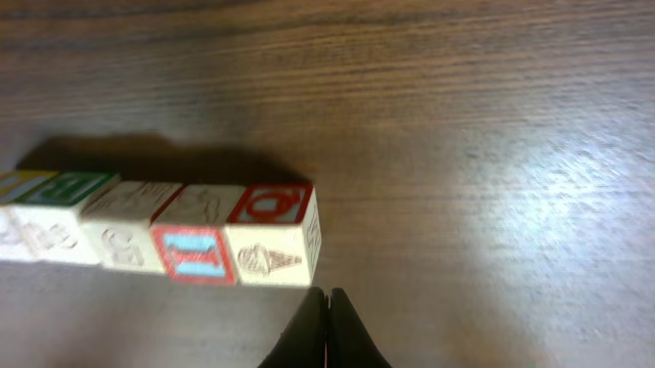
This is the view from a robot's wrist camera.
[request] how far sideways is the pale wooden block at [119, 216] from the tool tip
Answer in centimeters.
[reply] left by 8.1 centimeters
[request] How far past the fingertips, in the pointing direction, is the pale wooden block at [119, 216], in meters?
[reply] approx. 0.040 meters
